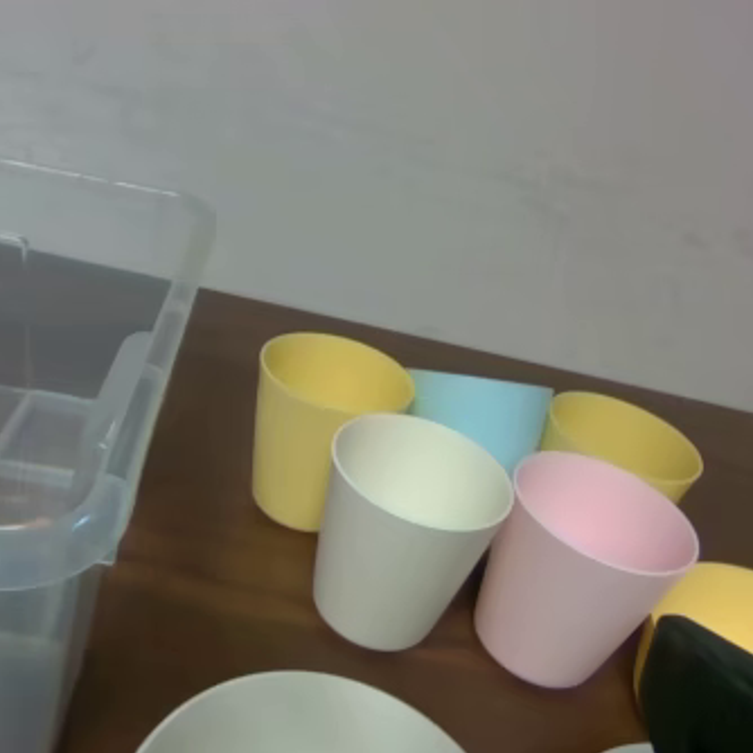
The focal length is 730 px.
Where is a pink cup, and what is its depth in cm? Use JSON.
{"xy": [555, 632], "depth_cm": 29.8}
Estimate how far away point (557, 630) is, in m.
0.297
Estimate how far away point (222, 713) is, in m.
0.237
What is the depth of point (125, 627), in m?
0.302
